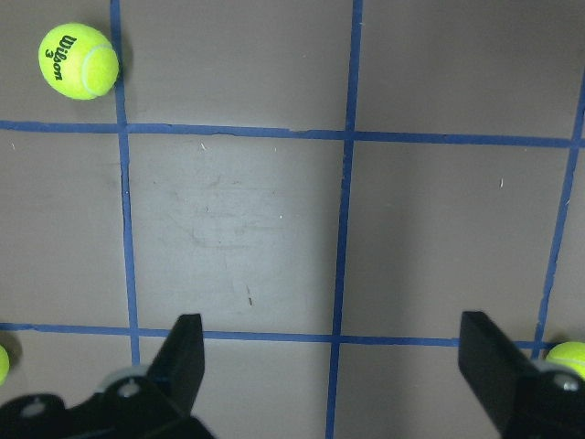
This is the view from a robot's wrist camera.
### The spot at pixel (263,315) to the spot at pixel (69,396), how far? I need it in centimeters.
26.6

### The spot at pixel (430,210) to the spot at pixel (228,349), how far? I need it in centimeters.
28.4

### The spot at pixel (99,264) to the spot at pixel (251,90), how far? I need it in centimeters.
26.0

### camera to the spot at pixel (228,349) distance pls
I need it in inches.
20.1

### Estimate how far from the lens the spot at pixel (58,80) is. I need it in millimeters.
381

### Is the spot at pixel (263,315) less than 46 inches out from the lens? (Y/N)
Y.

